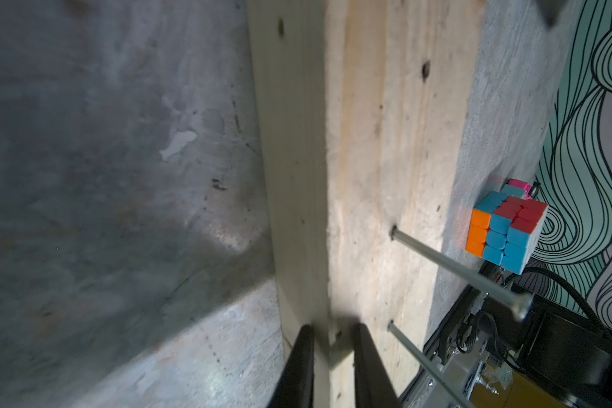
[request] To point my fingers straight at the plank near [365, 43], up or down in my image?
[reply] Up
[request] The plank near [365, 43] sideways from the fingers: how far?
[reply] Right by 8 mm
